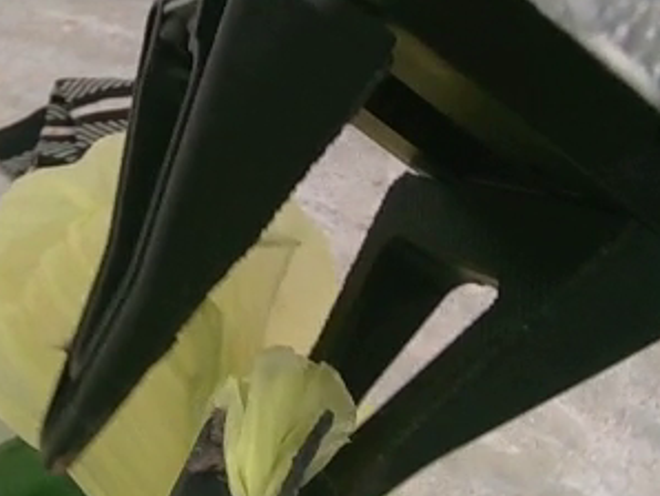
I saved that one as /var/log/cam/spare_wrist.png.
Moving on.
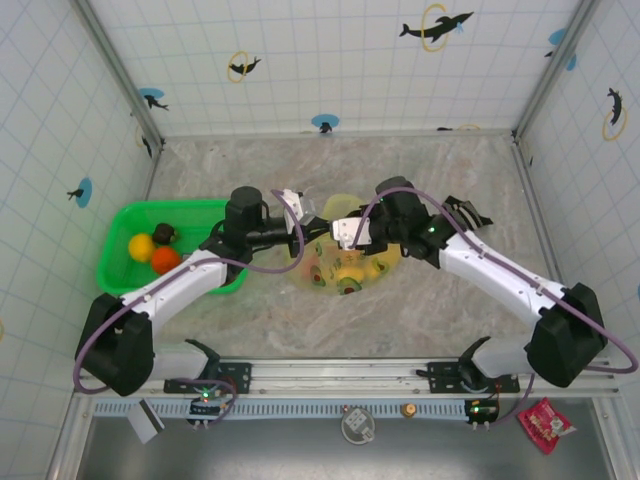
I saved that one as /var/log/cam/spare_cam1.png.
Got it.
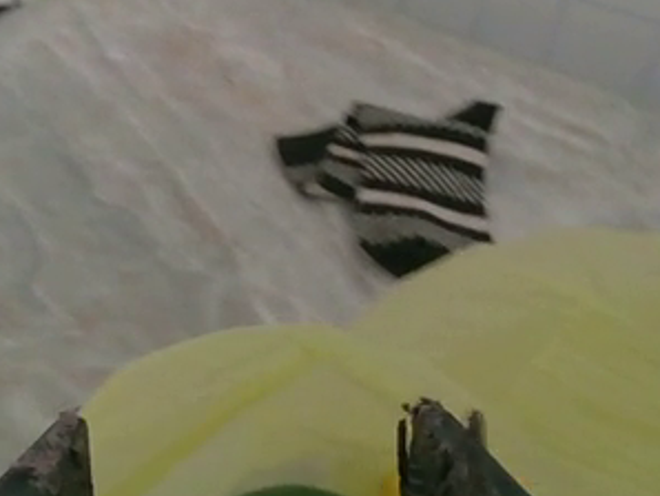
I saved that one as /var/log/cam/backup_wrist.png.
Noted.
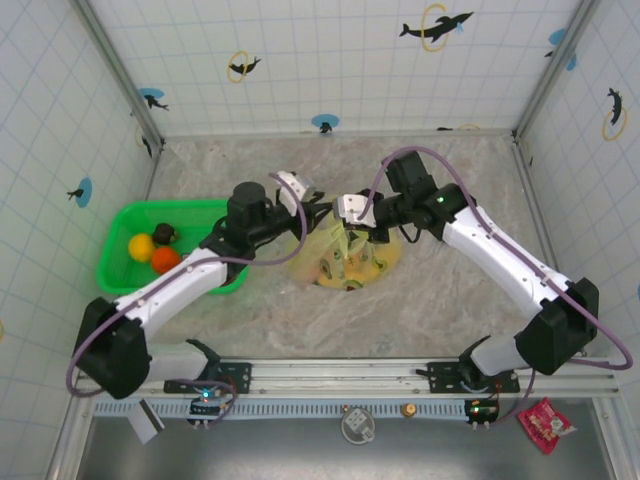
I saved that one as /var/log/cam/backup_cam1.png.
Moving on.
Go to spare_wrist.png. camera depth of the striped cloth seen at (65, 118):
51.5 centimetres.
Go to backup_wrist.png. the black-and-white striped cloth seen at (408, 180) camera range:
51.8 centimetres.
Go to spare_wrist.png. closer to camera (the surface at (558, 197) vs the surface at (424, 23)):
The surface at (424, 23).
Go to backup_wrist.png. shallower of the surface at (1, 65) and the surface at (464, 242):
The surface at (464, 242).
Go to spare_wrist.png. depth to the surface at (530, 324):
12.5 centimetres.
